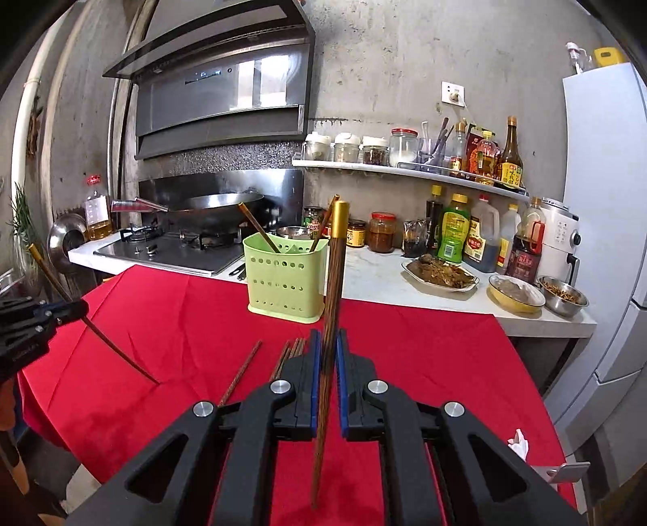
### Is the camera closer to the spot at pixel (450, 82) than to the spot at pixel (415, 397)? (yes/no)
No.

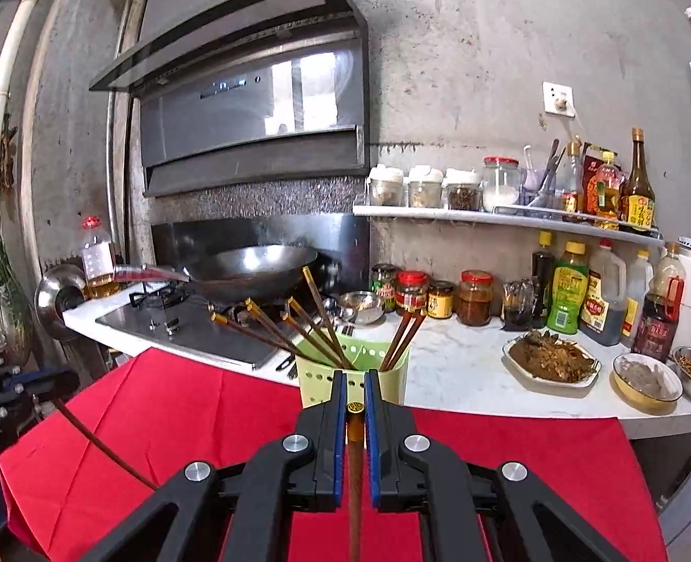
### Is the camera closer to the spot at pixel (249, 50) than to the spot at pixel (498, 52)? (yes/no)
No.

